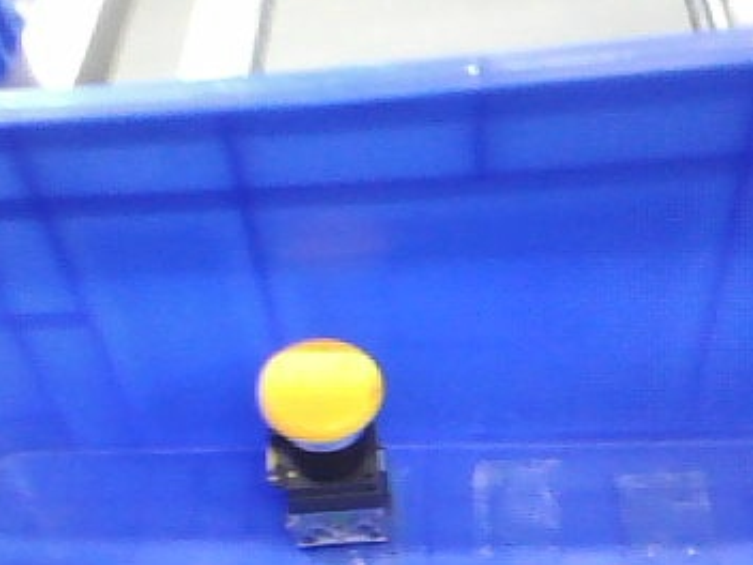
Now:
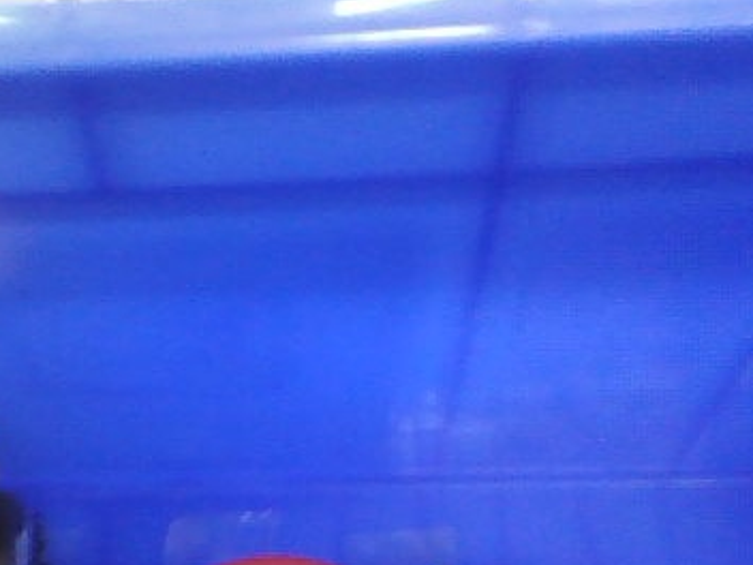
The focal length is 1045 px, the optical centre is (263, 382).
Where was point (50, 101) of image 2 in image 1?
[460, 114]
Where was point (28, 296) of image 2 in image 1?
[410, 260]
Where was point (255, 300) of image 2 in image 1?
[565, 262]
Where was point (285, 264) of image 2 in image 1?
[591, 231]
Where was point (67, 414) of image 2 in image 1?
[412, 364]
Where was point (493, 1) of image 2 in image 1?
[743, 41]
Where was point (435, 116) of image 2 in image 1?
[705, 115]
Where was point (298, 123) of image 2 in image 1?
[613, 123]
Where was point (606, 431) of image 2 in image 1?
out of view
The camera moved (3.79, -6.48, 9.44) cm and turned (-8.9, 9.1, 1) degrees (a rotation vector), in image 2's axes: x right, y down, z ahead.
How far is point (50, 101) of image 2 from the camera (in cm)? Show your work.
Same point in image 1: (460, 114)
Lens distortion: small
Without the rotation = (460, 114) rotated by (8.9, -9.1, -1) degrees = (291, -64)
Disparity in x = 291 - 50 = 241 px
Pixels from centre = 291 - 263 = 28 px
Depth = (focal length * move right - pixels from centre * move ahead) / disparity = (1045 * 3.79 - 28 * 9.44) / 241 = (3960.55 - 264.32) / 241 = 3696.23 / 241 = 15.3 cm
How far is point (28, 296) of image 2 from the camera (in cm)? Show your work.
Same point in image 1: (410, 260)
Lens distortion: small
Without the rotation = (410, 260) rotated by (8.9, -9.1, -1) degrees = (241, 92)
Disparity in x = 241 - 28 = 213 px
Pixels from centre = 241 - 263 = -22 px
Depth = (focal length * move right - pixels from centre * move ahead) / disparity = (1045 * 3.79 - (-22) * 9.44) / 213 = (3960.55 - (-207.68)) / 213 = 4168.23 / 213 = 19.6 cm
